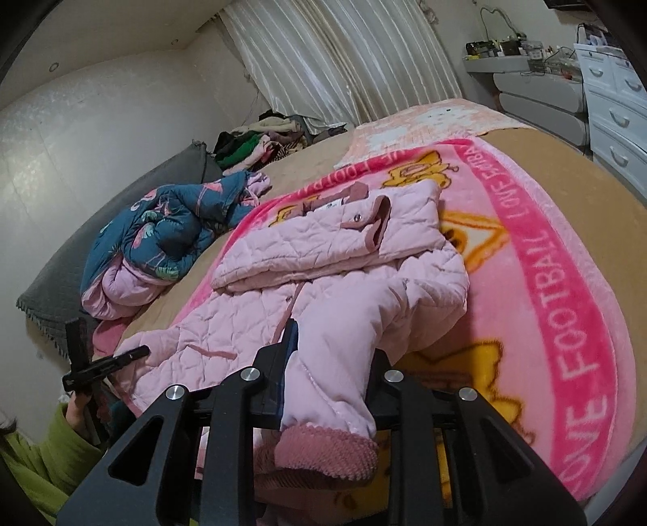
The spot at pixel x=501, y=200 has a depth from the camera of 36.4 cm.
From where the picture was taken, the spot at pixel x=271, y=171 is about 171.8 cm away.
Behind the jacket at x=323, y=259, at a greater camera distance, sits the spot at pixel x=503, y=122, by 21.9 cm.
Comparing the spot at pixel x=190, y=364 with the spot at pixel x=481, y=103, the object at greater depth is the spot at pixel x=481, y=103.
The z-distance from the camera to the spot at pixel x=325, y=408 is 6.7 cm.
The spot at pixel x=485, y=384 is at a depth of 18.8 cm.
